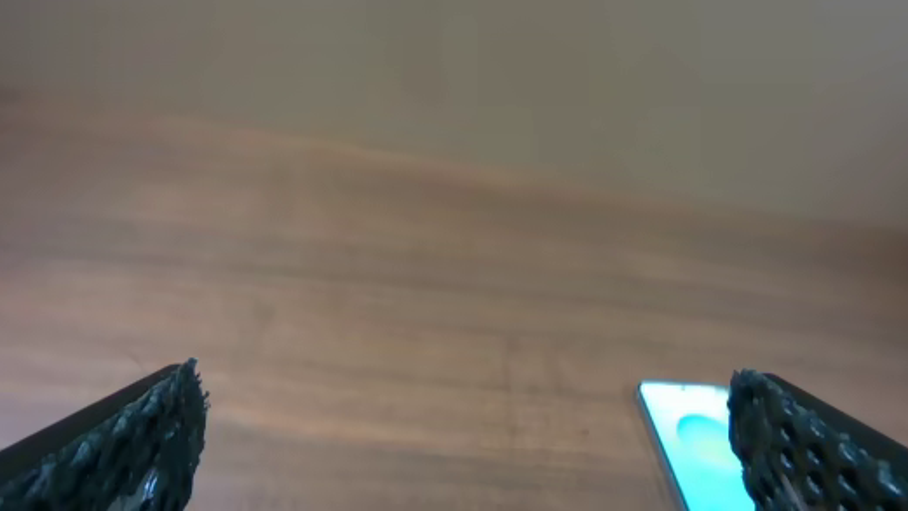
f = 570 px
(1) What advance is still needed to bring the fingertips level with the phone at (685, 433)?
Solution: about 0.186 meters
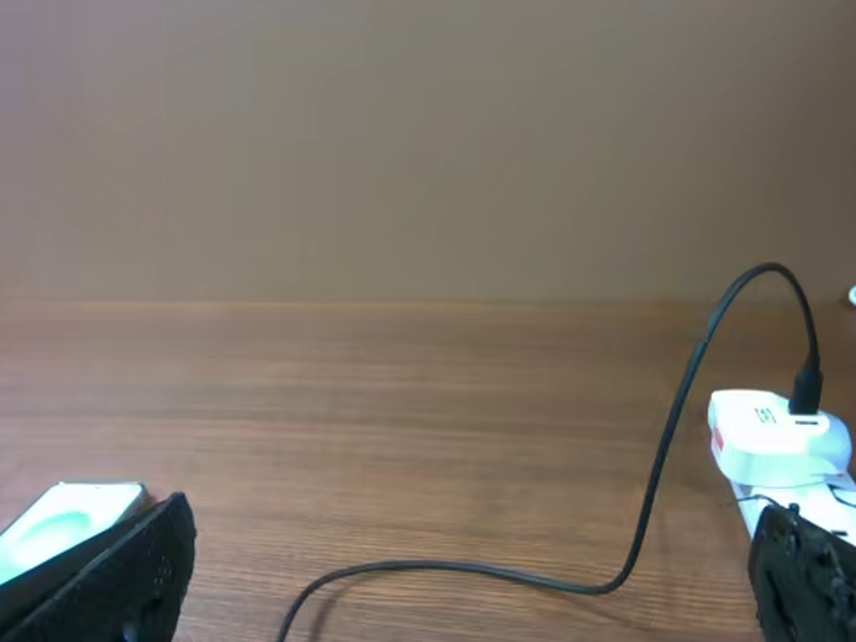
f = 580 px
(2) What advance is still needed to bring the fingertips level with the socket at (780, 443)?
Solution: about 0.191 meters
